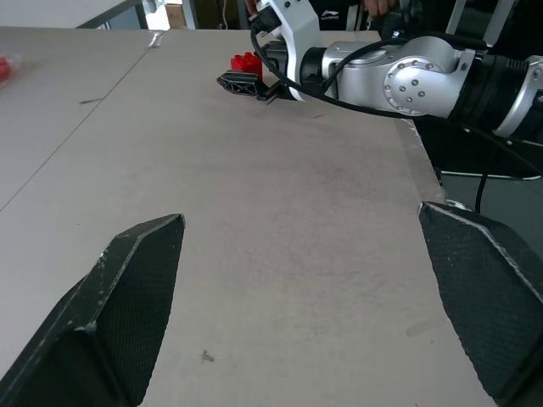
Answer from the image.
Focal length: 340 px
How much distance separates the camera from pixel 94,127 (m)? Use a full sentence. Relative to the camera, pixel 94,127 sits at a depth of 0.392 meters.
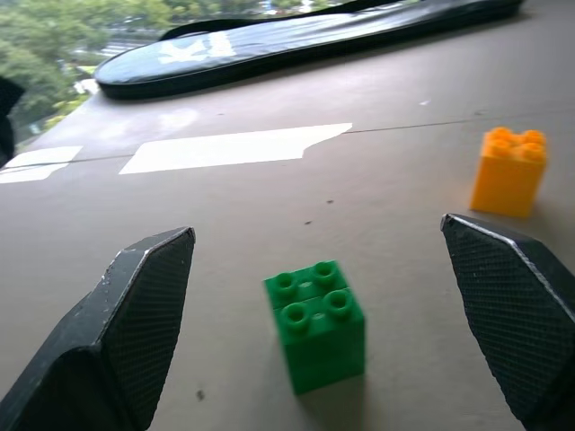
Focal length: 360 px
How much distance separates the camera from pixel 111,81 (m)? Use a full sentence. Relative to the camera, pixel 111,81 sits at a depth of 0.449 meters.
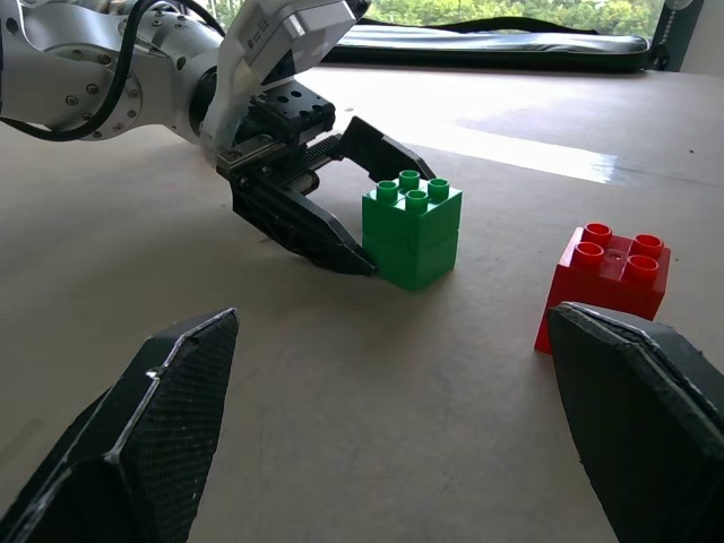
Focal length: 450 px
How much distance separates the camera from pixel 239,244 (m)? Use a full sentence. Relative to the camera, pixel 239,244 sits at a depth of 0.249 meters.
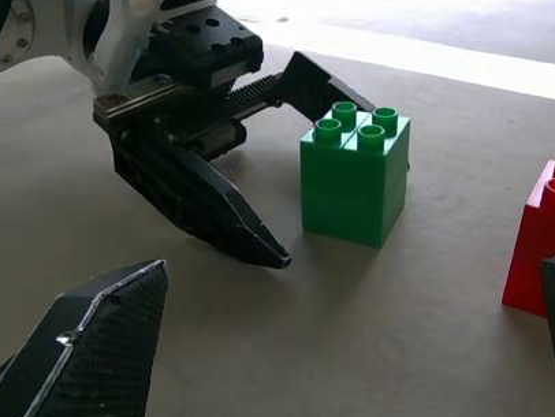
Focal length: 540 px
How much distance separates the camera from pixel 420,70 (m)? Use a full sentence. Relative to the camera, pixel 420,70 sits at a depth of 0.339 meters.
